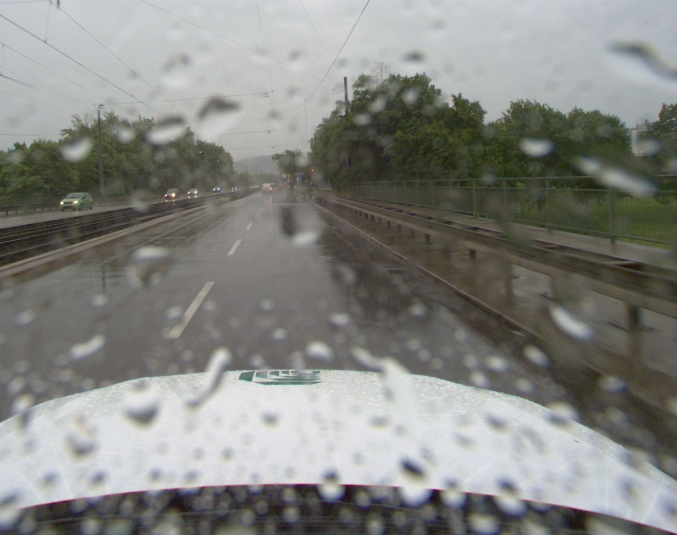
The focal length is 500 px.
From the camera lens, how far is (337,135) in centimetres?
4310

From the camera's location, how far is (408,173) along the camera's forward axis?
1426 inches

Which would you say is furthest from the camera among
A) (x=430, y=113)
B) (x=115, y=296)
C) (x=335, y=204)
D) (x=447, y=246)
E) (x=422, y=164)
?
(x=430, y=113)

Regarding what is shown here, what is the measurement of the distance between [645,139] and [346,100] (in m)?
39.1

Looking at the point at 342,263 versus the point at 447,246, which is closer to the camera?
the point at 342,263

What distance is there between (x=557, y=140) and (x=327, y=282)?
6217 centimetres

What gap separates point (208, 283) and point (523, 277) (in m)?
4.58

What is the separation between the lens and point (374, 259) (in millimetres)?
9940

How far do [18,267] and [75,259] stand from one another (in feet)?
7.14

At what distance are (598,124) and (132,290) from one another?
2706 inches

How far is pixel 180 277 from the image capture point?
8050 millimetres

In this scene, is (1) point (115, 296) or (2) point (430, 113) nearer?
(1) point (115, 296)

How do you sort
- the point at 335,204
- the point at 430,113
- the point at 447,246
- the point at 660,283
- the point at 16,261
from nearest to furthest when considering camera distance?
the point at 660,283
the point at 16,261
the point at 447,246
the point at 335,204
the point at 430,113

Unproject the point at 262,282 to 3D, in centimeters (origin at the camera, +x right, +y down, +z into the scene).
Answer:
(-119, 22, 767)

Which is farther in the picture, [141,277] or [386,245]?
[386,245]

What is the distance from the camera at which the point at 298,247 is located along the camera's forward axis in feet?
38.4

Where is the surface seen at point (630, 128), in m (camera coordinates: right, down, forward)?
(35.09, -16.98, 63.95)

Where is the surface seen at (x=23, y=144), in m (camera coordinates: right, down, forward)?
(-42.04, -15.68, 60.13)

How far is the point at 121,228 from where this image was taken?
16687 millimetres

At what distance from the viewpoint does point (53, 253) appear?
32.9 ft

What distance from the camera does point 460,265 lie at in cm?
878

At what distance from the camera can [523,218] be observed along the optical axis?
1444 cm

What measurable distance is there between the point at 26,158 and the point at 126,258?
179ft
